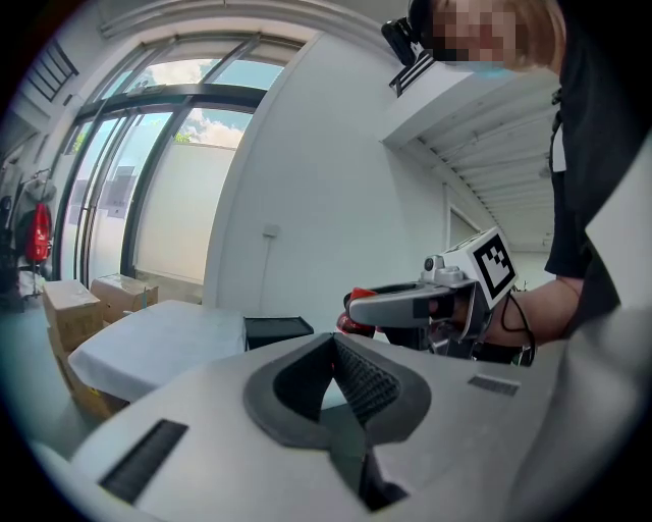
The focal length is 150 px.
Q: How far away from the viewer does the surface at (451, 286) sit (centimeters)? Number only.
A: 13.1
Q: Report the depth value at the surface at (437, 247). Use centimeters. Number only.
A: 163.3
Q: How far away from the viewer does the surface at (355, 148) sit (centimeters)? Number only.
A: 121.2
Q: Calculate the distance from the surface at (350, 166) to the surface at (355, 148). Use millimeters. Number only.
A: 221
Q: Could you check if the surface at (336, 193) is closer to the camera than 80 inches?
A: Yep
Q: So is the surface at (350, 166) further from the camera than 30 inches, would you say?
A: Yep
